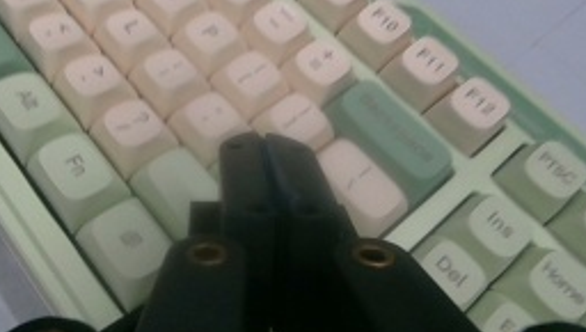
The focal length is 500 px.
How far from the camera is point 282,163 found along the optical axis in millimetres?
92

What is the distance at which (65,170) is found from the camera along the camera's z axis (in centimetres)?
11.4

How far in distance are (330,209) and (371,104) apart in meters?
0.071

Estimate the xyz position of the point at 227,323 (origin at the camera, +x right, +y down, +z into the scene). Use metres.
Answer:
(-0.008, 0.019, 0.059)

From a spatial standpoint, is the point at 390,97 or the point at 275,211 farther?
the point at 390,97

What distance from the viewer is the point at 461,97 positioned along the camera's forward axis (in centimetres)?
15.2

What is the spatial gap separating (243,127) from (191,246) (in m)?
0.067

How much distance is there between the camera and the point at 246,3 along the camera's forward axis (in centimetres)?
15.3

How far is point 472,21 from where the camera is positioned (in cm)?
24.1

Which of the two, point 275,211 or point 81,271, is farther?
point 81,271

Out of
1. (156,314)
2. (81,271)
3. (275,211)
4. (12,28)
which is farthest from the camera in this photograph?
(12,28)

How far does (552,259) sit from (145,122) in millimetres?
108

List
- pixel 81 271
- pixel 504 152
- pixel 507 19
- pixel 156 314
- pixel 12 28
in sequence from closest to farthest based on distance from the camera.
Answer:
pixel 156 314 → pixel 81 271 → pixel 12 28 → pixel 504 152 → pixel 507 19

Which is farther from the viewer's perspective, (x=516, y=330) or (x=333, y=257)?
(x=516, y=330)

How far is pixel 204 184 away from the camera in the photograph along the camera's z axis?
0.122 metres

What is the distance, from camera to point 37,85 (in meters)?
0.123

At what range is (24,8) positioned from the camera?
133 mm

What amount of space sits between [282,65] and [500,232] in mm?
74

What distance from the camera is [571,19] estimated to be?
26.3 cm

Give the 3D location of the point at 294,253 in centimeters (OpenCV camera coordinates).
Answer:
(0.0, 1.3, 7.8)

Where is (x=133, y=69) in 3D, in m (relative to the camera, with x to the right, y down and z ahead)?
(-0.045, -0.027, 0.137)

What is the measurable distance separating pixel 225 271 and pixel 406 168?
8.1 centimetres

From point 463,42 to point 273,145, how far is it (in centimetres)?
10.7
